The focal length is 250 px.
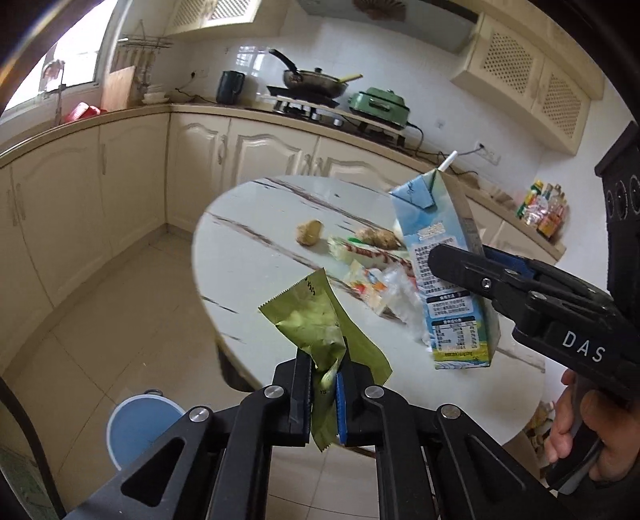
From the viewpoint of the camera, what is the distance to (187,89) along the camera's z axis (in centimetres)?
134.4

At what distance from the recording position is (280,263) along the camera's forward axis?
1.180 feet

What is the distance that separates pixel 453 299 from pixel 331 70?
1655 mm

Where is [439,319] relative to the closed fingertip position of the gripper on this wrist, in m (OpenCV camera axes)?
(0.101, -0.002, 0.076)

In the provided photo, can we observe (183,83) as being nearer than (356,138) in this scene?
No

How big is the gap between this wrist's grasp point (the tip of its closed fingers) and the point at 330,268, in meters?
0.264

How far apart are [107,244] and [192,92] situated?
1.360 meters

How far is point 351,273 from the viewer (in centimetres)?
38.5

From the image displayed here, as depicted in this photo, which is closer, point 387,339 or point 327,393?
point 327,393

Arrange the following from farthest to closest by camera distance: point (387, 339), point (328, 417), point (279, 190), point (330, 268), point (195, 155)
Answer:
point (195, 155) → point (279, 190) → point (330, 268) → point (387, 339) → point (328, 417)

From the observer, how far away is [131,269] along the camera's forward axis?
1113 millimetres

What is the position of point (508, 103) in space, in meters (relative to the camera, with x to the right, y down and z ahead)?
(0.927, -0.894, 0.787)

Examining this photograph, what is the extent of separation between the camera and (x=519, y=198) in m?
1.290

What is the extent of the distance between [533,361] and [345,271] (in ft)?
1.436

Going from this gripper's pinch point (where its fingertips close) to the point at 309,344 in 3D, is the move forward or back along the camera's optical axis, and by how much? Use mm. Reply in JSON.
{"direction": "back", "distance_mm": 32}

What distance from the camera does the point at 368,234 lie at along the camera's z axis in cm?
46.2

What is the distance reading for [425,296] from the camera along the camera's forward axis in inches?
8.23

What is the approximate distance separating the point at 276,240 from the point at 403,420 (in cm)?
36.8

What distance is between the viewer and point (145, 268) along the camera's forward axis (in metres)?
1.161

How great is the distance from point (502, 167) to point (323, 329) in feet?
5.827

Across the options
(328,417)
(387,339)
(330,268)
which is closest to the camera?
(328,417)

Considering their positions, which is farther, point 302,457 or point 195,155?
point 195,155

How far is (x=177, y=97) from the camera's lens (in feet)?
3.847

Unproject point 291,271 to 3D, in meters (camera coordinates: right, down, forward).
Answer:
(-0.044, -0.015, 0.354)

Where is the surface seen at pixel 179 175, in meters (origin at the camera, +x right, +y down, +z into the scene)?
(-0.835, -0.619, 1.232)

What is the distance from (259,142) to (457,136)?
3.789ft

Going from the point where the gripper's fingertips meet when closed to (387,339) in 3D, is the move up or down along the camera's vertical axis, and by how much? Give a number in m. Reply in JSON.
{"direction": "down", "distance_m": 0.038}
